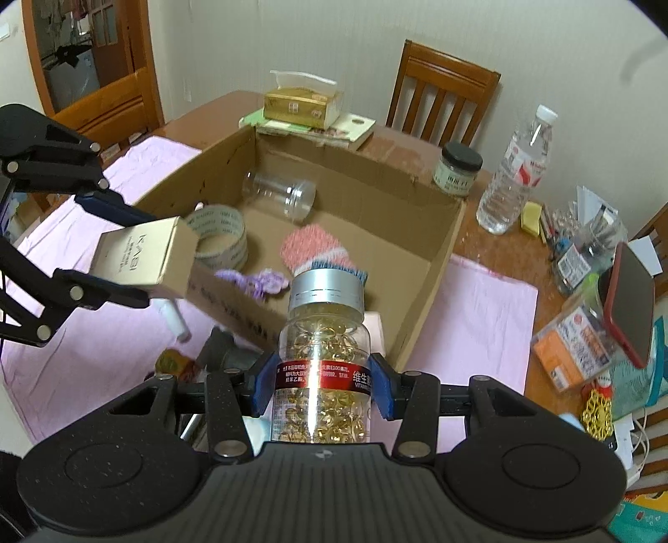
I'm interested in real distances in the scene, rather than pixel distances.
Query: Kindly provide the distance between the spot at (264,180) and the spot at (229,196). Answer in a sentence.
Result: A string stretched from the spot at (264,180) to the spot at (229,196) would measure 5.7 cm.
Query: which of the spot at (264,180) and the spot at (378,116) does the camera see from farther away
Answer in a sentence.
Result: Of the spot at (264,180) and the spot at (378,116), the more distant from the viewpoint is the spot at (378,116).
Query: Depth-wise, the spot at (572,407) or the spot at (425,94): which comes first? Answer in a sentence.
Result: Measured from the camera, the closer of the spot at (572,407) and the spot at (425,94) is the spot at (572,407).
Query: How far away does the spot at (406,246) sit from the point where this was shot? Answer in a sentence.
Result: The distance from the camera to the spot at (406,246) is 39.3 cm.
Query: How far away does the spot at (229,196) sit from the point where this was shot? Answer in a sentence.
Result: The camera sees the spot at (229,196) at a depth of 40.8 cm.
Query: How far does the camera sit from the spot at (260,42)? Answer in a sentence.
Result: The distance between the lens and the spot at (260,42) is 117.4 cm.
